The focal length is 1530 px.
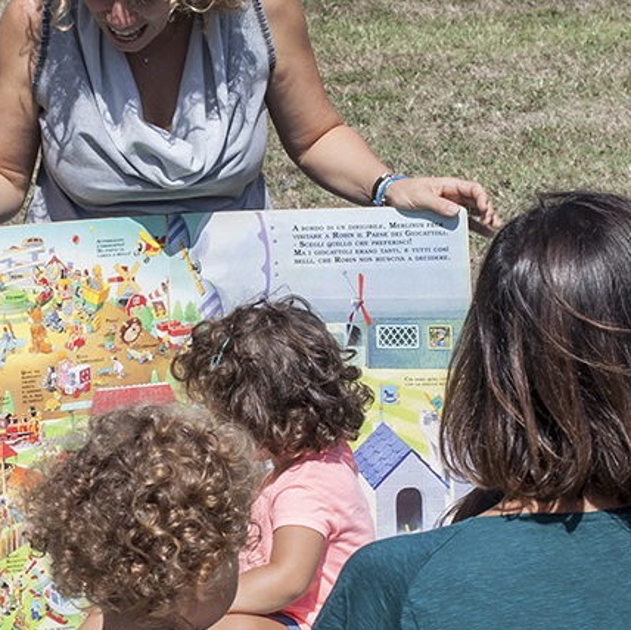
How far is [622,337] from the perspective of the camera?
1.66m

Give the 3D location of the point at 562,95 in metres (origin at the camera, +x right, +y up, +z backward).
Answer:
(1.34, 1.19, -8.33)

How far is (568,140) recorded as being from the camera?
24.5ft

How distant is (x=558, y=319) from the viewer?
65.4 inches

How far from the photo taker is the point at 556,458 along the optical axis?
1658 mm

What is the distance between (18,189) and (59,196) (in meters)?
0.09

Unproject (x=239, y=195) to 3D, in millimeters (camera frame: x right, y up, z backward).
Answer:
(-172, 271, -3486)

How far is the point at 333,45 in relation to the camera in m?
9.63

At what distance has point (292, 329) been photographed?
3009 millimetres

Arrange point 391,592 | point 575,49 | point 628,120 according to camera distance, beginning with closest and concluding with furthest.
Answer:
1. point 391,592
2. point 628,120
3. point 575,49

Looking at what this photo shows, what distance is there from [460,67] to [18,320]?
6082 mm

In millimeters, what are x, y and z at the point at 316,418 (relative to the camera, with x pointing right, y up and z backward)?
(1, -198, -2941)

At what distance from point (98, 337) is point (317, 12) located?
295 inches

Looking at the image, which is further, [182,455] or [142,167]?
[142,167]

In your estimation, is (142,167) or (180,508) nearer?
(180,508)

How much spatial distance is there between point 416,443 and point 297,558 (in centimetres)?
77

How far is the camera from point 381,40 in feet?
31.8

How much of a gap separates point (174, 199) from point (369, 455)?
0.72 m

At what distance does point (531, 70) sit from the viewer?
888 centimetres

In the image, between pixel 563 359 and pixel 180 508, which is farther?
pixel 180 508

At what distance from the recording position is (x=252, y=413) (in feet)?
9.55

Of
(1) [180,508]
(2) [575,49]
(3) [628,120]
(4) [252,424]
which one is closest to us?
(1) [180,508]

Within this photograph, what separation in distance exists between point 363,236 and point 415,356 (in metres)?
0.30
